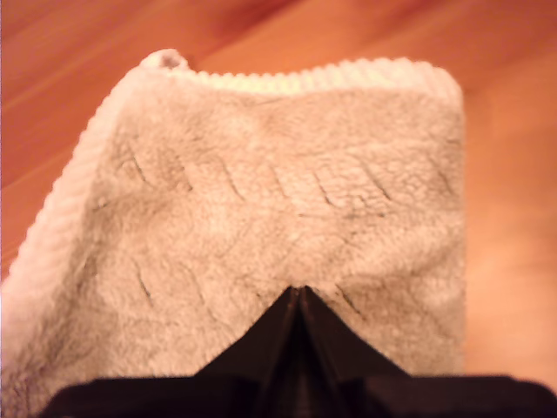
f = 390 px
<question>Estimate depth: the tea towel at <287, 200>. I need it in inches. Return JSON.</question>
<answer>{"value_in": 5.4}</answer>
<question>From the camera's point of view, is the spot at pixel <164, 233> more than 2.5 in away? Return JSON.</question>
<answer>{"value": true}</answer>
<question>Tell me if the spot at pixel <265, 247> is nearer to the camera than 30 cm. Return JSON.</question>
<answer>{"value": true}</answer>
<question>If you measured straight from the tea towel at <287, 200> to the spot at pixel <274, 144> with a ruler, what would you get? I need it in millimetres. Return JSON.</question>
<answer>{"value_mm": 23}</answer>
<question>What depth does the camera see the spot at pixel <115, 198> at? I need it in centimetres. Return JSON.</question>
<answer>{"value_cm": 14.7}</answer>
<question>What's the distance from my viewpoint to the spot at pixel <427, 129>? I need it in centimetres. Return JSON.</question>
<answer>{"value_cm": 13.4}</answer>
